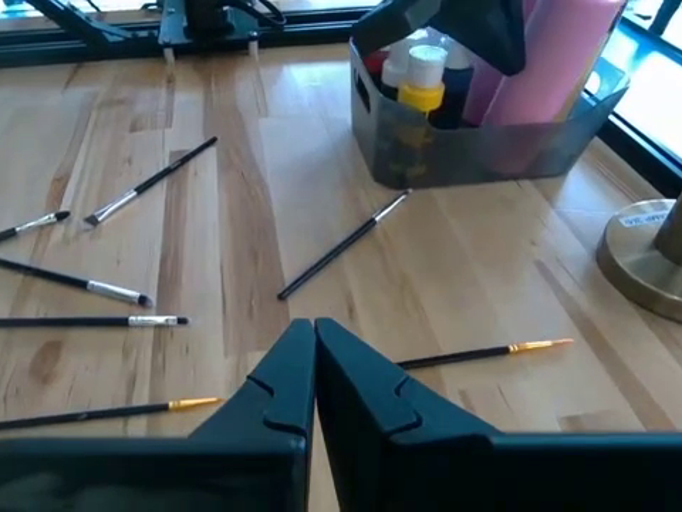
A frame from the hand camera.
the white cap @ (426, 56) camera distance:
13 in
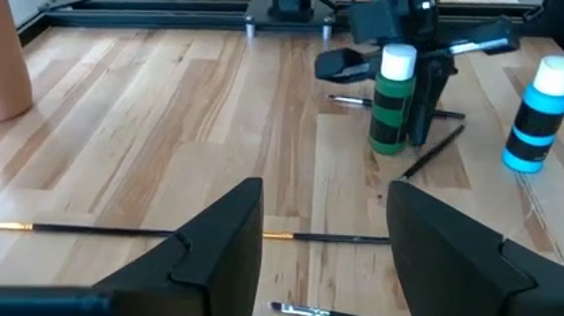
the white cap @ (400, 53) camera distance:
14 in
